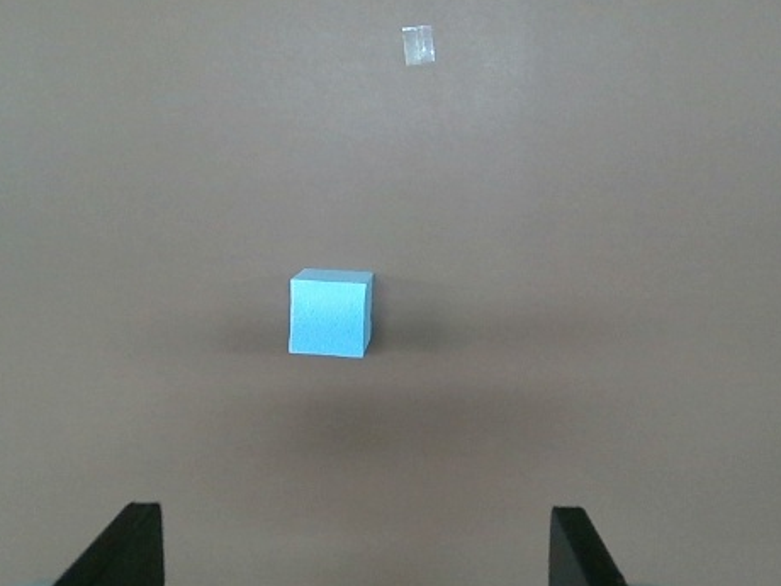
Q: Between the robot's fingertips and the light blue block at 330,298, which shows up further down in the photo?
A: the robot's fingertips
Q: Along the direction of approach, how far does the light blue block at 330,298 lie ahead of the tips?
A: 35 cm
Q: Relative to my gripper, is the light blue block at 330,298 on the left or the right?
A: left
